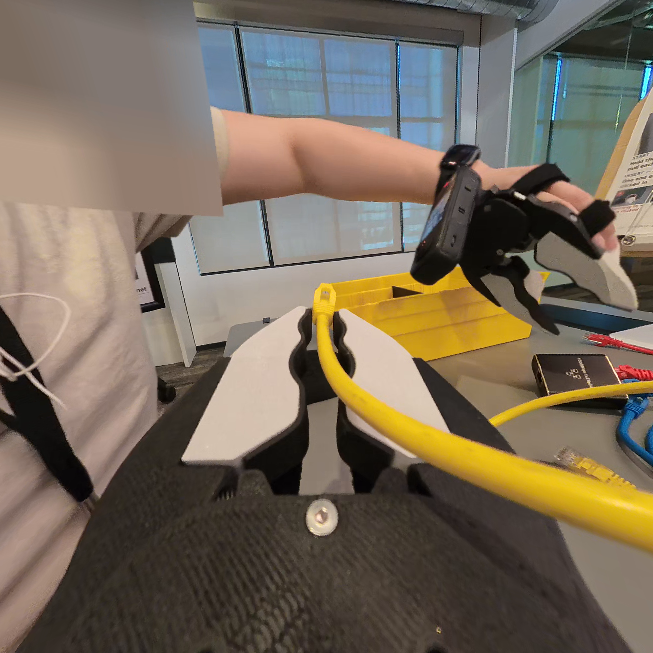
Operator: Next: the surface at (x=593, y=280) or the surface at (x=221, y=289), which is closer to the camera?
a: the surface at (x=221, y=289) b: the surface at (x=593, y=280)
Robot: b
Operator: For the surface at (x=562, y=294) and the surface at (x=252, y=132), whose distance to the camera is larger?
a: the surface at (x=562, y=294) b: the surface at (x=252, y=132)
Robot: a
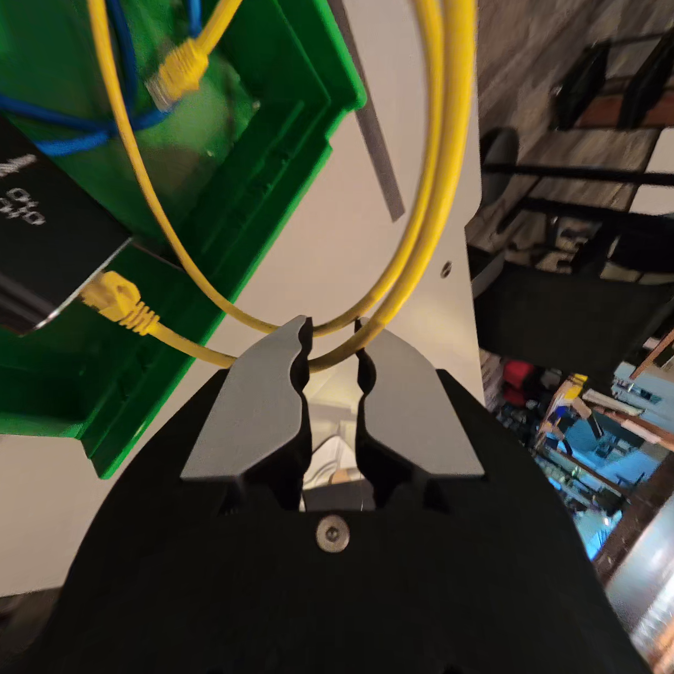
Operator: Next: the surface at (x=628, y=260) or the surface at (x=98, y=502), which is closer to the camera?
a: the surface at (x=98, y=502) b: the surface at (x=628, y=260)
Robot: a
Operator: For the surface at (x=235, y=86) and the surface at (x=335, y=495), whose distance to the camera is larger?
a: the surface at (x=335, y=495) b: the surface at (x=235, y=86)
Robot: a
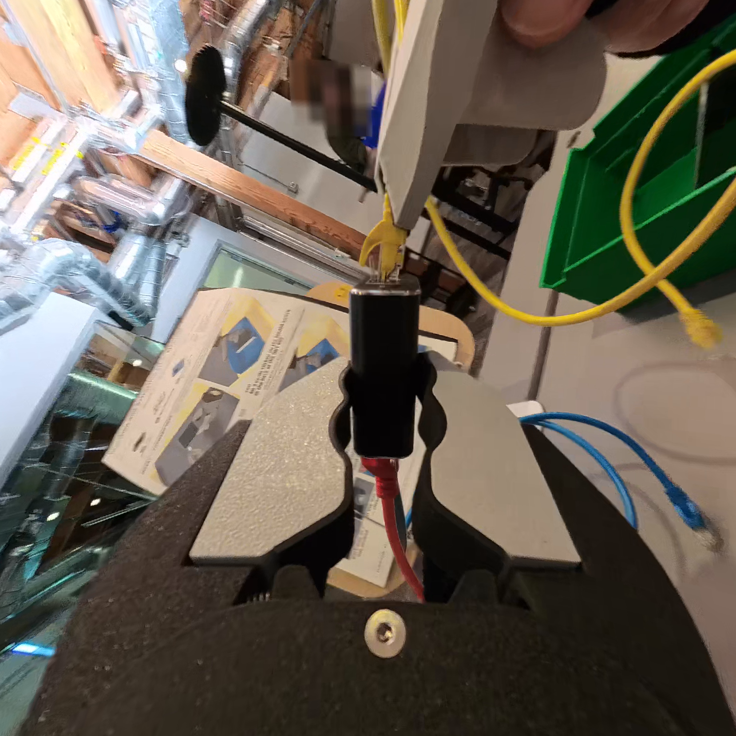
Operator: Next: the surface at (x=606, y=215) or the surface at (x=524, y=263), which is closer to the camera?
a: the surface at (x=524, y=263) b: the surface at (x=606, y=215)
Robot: b
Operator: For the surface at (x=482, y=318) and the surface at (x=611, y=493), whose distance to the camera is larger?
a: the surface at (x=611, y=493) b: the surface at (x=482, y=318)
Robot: b
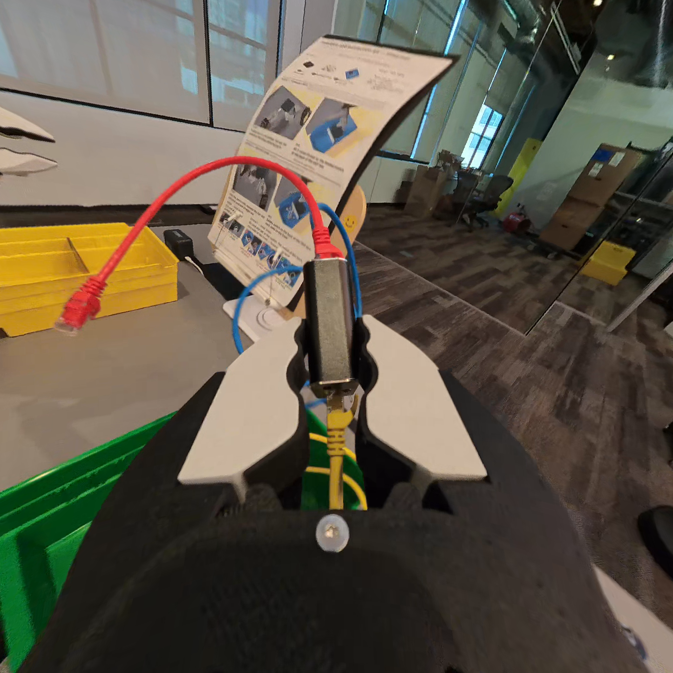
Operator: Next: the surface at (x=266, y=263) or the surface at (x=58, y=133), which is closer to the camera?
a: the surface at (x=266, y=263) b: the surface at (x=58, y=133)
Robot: a
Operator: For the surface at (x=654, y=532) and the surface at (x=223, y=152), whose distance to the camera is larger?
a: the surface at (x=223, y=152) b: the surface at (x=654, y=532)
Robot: a
